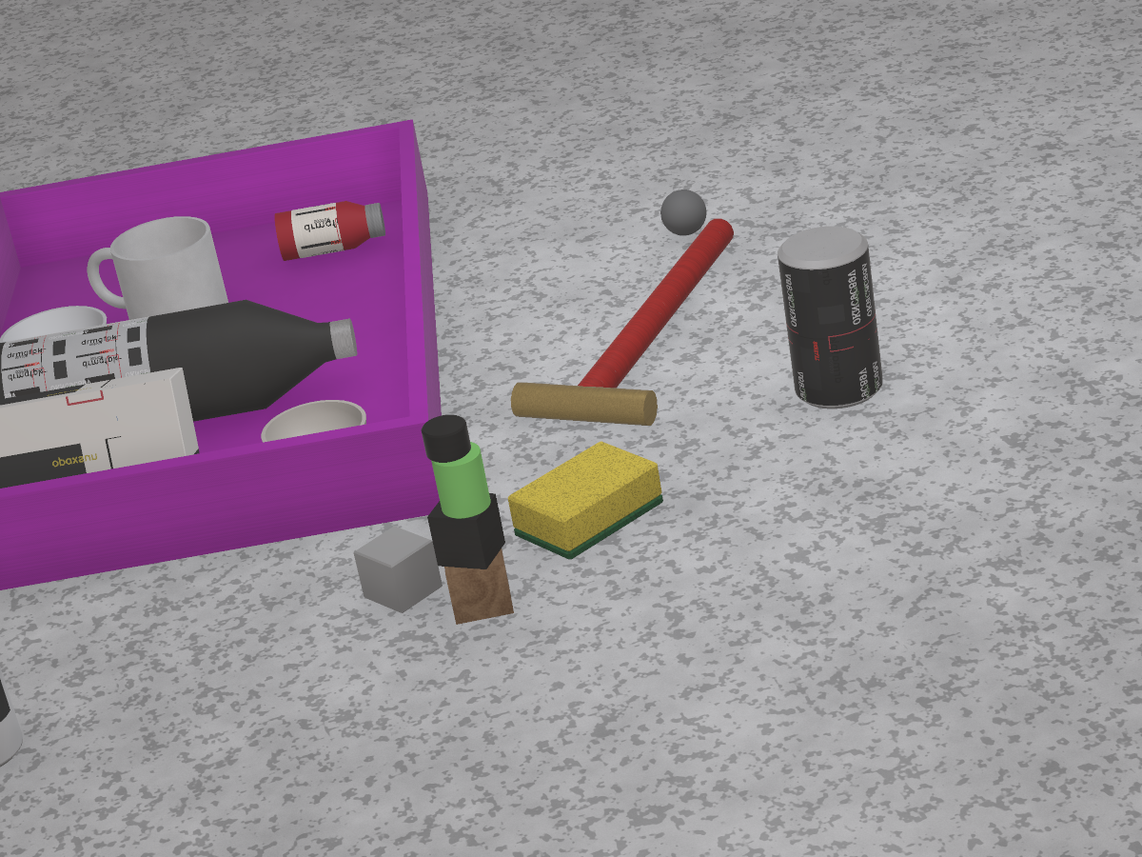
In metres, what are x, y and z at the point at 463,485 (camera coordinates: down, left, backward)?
(0.037, 0.070, -1.585)

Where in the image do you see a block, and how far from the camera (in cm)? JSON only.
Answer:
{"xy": [466, 537], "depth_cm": 160.3}

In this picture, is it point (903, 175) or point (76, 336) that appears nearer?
point (76, 336)

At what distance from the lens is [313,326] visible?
6.315 ft

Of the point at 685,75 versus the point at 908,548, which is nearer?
the point at 908,548

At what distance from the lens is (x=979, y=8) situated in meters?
2.49

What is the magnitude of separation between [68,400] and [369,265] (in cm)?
45.1

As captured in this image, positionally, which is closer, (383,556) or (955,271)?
(383,556)

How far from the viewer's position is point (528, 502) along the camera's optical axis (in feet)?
5.55

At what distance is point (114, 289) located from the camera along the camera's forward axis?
2.20 m

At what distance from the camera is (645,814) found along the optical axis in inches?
55.96

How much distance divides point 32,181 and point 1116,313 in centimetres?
115.7

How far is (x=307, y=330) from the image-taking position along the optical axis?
1.92 metres

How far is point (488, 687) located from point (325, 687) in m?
0.11

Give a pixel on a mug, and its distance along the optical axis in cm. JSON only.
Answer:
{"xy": [162, 268], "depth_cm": 204.5}

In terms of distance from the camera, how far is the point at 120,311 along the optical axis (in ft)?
7.08

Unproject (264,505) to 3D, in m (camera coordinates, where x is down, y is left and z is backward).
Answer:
(0.055, 0.220, -1.751)

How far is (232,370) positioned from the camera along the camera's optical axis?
6.214ft

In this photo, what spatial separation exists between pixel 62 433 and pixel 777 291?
59.4cm
